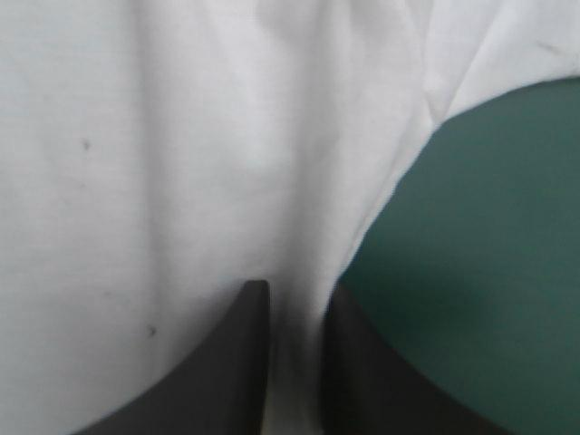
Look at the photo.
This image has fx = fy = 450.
Query: How much distance separates the camera from the point at (286, 206)?
Result: 12.5 centimetres
Query: How far would I have to move to get from the point at (116, 142) to the point at (155, 71) in a straight line?
Result: 2.2 centimetres
Query: Not the pixel distance, the real one: how far is the point at (102, 387) from the point at (321, 406)?
Result: 5.9 centimetres
Query: The point at (29, 398) from the point at (286, 206), distance?
Result: 8.4 centimetres
Query: More than 20 centimetres between the camera and the point at (321, 406)? Yes or no?
Result: no
Query: How far does the point at (29, 398) lie from the point of view of this shot?
Result: 11.8 centimetres
Query: depth of the point at (155, 71)
Result: 11.8 centimetres
